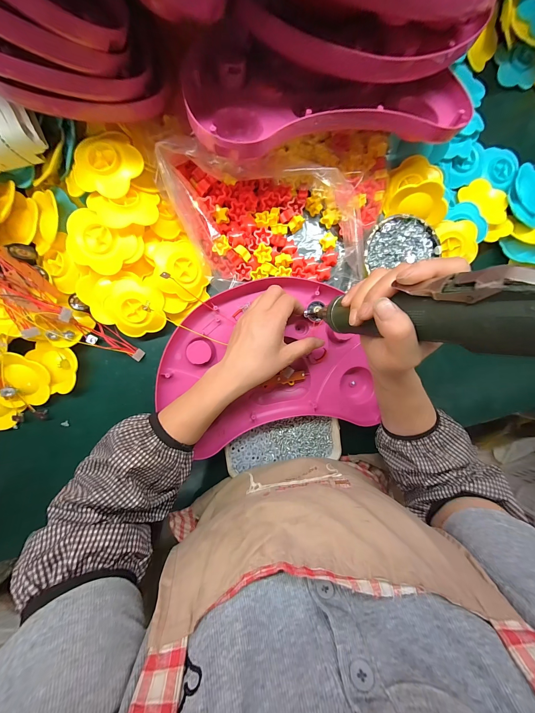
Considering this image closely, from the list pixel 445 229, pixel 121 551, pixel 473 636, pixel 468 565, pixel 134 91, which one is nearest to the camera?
pixel 473 636

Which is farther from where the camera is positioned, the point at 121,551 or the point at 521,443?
the point at 521,443

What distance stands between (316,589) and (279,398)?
222 millimetres

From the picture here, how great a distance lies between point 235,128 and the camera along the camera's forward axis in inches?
11.01

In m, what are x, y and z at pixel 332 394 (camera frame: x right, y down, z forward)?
(0.097, 0.057, 0.372)

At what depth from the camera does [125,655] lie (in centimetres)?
16.8

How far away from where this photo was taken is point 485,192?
39.3cm

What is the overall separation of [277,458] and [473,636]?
0.846 feet

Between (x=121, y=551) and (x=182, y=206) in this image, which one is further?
(x=182, y=206)

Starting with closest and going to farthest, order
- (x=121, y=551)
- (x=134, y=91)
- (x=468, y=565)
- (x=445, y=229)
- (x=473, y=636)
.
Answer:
(x=473, y=636), (x=468, y=565), (x=121, y=551), (x=134, y=91), (x=445, y=229)

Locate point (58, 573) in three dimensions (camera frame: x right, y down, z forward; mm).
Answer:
(-170, 177, 203)

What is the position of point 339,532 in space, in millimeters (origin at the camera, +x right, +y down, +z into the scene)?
(58, 141, 199)

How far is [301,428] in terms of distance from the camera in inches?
15.37

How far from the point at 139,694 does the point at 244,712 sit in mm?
61

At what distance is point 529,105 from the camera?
41.5cm

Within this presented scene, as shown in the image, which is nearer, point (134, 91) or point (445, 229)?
point (134, 91)

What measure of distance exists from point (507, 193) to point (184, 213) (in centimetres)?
50.5

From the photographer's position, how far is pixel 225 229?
0.358m

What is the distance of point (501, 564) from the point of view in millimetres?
202

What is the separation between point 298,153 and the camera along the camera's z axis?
35.2 cm

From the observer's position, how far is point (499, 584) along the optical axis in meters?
0.183

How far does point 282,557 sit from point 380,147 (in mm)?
507

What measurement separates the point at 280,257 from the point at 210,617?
0.383 metres
